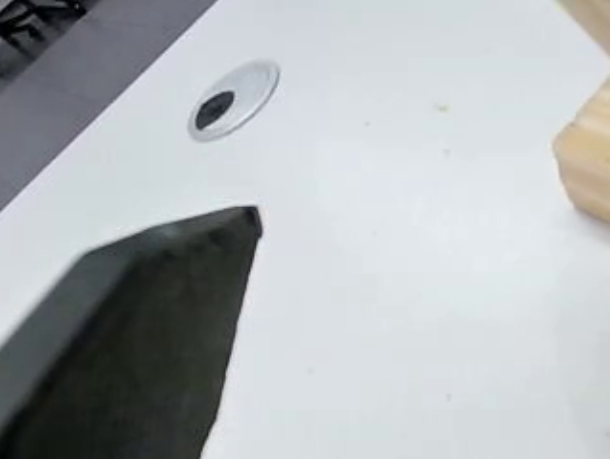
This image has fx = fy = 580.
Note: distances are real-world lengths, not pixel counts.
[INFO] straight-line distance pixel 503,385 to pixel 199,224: 10.8 cm.
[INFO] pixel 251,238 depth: 9.8 cm.
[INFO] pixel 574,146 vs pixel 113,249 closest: Pixel 113,249.
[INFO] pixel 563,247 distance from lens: 17.0 cm.
